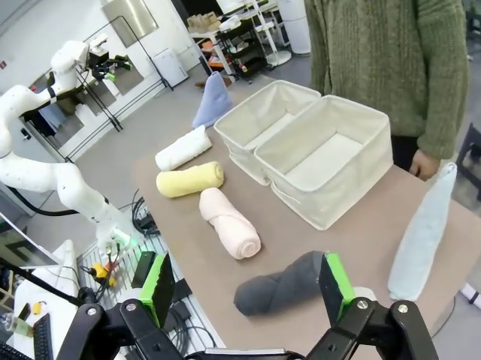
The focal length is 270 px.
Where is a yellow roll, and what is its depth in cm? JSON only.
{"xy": [174, 184], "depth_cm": 83.7}
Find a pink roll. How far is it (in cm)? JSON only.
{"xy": [237, 234], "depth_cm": 60.2}
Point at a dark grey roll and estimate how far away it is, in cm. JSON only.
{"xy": [267, 294], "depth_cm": 48.7}
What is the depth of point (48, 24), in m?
2.724
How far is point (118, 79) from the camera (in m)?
3.814
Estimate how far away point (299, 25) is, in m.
2.823
